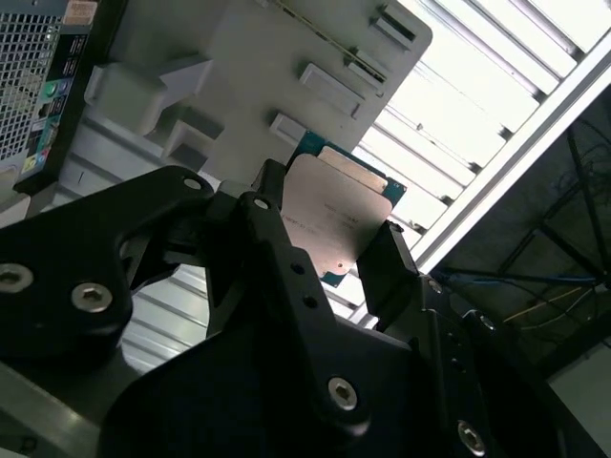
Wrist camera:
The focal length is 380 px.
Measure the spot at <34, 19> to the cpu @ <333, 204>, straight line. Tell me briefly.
About 0.226 metres, straight-line.

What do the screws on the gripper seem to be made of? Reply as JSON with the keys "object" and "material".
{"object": "gripper screws", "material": "metal"}

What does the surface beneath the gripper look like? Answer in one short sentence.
It is a pale, ridged surface made of parallel slats.

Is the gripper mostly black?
Yes, mostly black.

